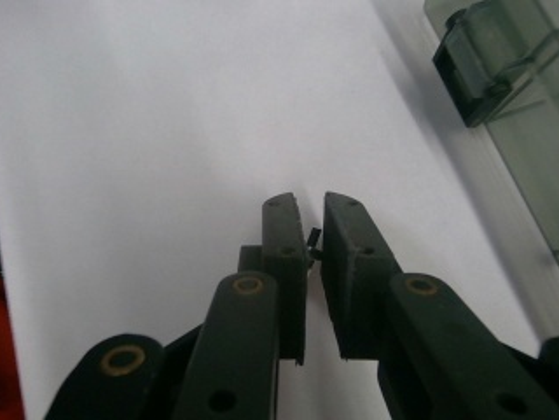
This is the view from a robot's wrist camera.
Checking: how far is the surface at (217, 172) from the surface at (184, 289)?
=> 39 millimeters
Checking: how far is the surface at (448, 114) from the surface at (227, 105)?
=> 75 millimeters
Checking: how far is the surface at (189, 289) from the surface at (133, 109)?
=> 67 millimeters
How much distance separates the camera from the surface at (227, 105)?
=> 132 millimeters
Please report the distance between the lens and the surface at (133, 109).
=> 134 millimeters
